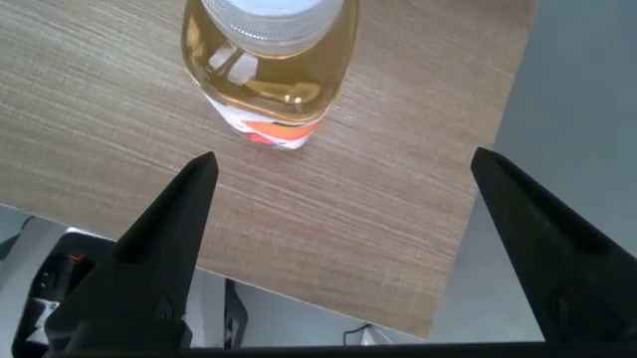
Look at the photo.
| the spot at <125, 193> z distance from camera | 23 centimeters |
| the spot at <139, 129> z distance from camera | 23 centimeters |
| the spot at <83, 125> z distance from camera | 23 centimeters |
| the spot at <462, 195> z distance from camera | 29 centimeters |
